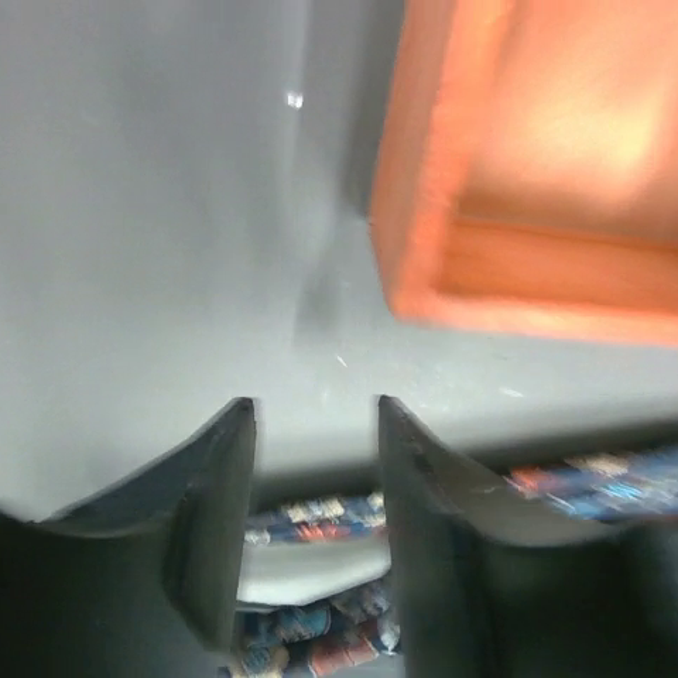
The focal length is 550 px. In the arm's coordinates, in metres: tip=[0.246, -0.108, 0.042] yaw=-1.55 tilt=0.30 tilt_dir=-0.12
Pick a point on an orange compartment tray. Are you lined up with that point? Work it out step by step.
Orange compartment tray: pixel (565, 182)
Spot straight below the gripper: (311, 344)
Offset right in the picture ≈ 0.068 m
Offset up in the picture ≈ 0.053 m
Picture right, in the arm's axes = (cos(yaw), sin(yaw)) = (cos(-1.55), sin(-1.55)) = (0.021, -1.000)
Picture up, in the arm's axes = (-sin(yaw), cos(yaw)) = (1.000, 0.021)
Move = offset right × picture right + offset up × picture up = 0.068 × (0.021, -1.000) + 0.053 × (1.000, 0.021) = (0.054, -0.067) m
Target = tip + move = (0.246, -0.108) + (0.054, -0.067) = (0.300, -0.175) m
Length of the move = √(0.054² + (-0.067)²) = 0.086 m
Lined up (within 0.02 m)? 0.086 ≥ 0.02, so no
